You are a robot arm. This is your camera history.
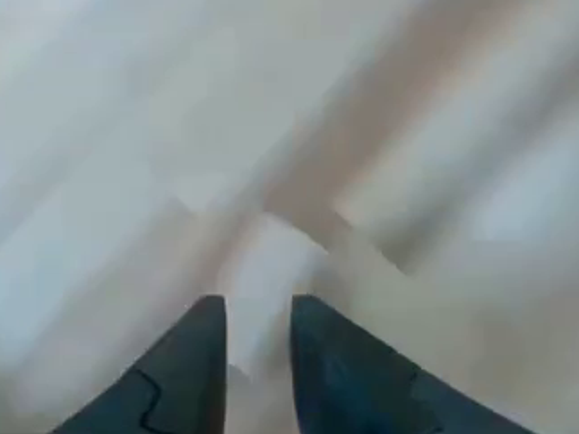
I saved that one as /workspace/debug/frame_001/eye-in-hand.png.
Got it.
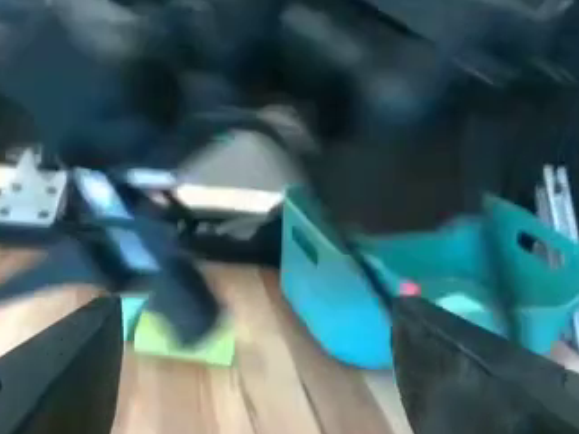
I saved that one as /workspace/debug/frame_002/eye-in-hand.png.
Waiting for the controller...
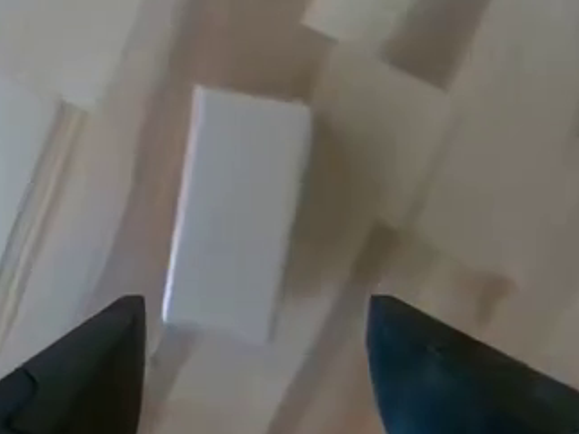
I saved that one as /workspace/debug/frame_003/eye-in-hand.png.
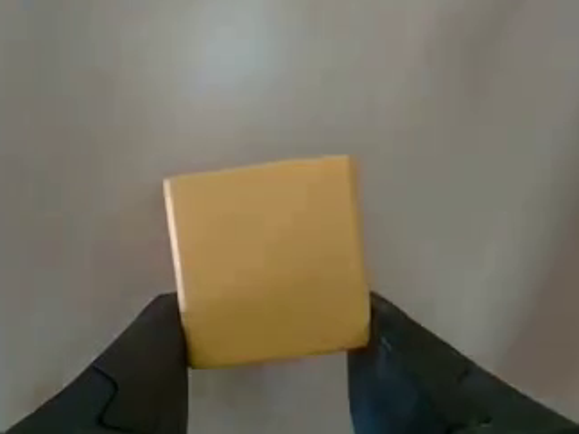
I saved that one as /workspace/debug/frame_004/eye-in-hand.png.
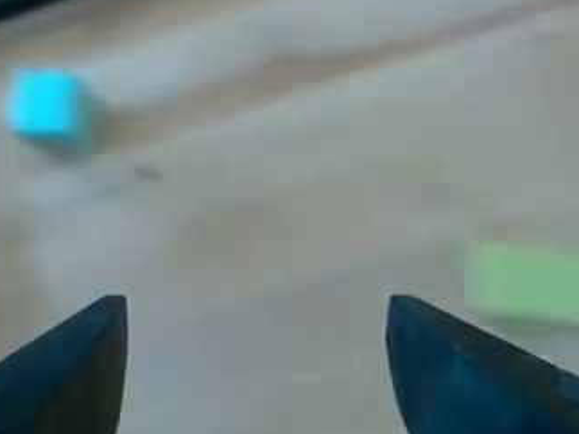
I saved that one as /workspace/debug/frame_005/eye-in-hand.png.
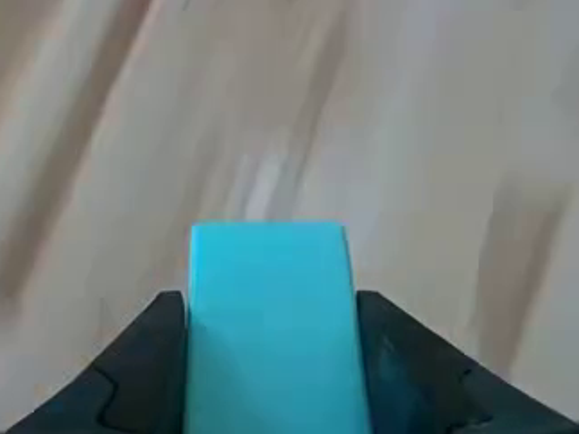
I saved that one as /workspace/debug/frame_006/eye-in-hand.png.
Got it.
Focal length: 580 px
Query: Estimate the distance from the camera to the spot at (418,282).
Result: 27.1 centimetres.
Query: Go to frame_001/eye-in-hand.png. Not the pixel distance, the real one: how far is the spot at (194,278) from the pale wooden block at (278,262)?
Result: 4.1 centimetres.
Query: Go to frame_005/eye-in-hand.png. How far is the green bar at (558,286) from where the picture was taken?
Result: 27.8 centimetres.
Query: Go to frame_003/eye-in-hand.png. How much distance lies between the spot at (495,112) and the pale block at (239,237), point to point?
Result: 8.2 centimetres.
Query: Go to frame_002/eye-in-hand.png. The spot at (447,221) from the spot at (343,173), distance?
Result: 4.3 centimetres.
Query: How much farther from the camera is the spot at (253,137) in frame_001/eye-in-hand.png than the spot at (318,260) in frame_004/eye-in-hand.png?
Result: 20.2 centimetres.
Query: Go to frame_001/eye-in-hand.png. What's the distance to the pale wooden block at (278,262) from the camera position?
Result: 27.9 centimetres.
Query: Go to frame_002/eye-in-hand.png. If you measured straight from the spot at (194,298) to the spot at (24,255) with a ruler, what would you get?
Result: 27.8 centimetres.
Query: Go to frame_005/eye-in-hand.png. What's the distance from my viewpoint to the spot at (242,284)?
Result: 28.1 centimetres.
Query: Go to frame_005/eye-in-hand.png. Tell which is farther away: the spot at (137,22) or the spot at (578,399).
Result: The spot at (137,22).
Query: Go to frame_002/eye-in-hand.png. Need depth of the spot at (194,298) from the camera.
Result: 20.7 centimetres.
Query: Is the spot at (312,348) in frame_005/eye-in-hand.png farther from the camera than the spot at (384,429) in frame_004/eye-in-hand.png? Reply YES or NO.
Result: YES.
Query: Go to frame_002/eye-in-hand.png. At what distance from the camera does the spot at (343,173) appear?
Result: 17.9 centimetres.
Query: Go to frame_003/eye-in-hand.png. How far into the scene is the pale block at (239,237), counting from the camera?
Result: 15.1 centimetres.
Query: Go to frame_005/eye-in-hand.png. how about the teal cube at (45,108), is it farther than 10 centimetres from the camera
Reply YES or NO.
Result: YES.
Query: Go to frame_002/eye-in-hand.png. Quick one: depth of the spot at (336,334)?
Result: 37.5 centimetres.
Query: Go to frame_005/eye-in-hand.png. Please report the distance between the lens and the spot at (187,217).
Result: 28.9 centimetres.
